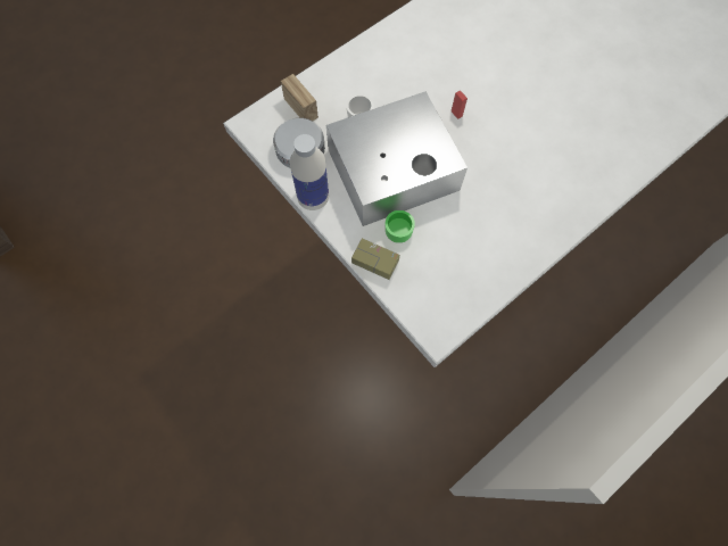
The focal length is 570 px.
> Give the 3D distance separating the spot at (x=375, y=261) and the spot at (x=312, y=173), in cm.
17 centimetres
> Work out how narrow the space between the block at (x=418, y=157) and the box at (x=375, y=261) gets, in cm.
3 centimetres
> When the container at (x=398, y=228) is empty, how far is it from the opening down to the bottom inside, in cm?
2 centimetres
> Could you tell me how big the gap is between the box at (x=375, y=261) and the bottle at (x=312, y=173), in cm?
9 centimetres
